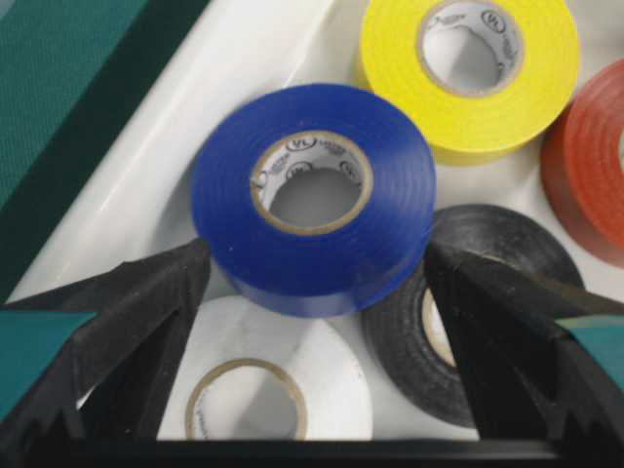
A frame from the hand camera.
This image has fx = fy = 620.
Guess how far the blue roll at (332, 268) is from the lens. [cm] Roughly 17.0 centimetres.
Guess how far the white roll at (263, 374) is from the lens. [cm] Roughly 20.7 centimetres.
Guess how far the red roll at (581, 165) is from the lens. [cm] Roughly 20.2 centimetres.
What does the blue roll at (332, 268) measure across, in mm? The blue roll at (332, 268): about 70 millimetres.
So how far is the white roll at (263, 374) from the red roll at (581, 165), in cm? I get 12.5 centimetres.
